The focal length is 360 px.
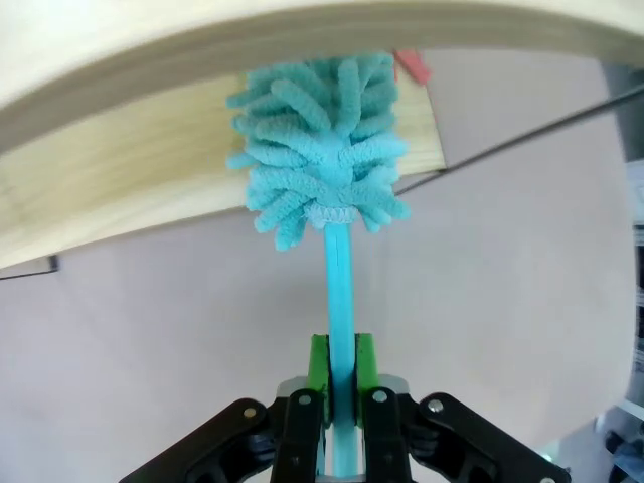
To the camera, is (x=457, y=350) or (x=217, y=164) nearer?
(x=217, y=164)

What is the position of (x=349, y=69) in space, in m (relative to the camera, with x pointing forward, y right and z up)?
(0.113, 0.010, 0.062)

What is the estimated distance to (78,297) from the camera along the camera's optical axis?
0.361 m

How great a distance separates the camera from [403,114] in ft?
0.702

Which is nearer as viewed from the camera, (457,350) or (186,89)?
(186,89)

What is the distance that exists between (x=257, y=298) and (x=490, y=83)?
0.377 meters

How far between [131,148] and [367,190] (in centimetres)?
16.8

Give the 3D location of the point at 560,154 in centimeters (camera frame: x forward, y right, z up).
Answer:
(39.3, 31.7, 12.6)

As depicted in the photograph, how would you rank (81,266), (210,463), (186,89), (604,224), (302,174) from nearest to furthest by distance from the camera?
1. (210,463)
2. (302,174)
3. (186,89)
4. (81,266)
5. (604,224)

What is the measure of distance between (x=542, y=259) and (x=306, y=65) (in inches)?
16.07

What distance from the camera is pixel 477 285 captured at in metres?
0.393

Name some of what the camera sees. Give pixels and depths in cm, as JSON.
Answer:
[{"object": "duster", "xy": [320, 151], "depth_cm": 11.6}]

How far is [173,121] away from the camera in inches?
8.13

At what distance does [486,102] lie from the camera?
38.2 centimetres

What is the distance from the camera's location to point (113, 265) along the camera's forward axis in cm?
36.3

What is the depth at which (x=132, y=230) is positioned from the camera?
209mm

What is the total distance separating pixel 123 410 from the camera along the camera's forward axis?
0.371 meters

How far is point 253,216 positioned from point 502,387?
0.372 metres
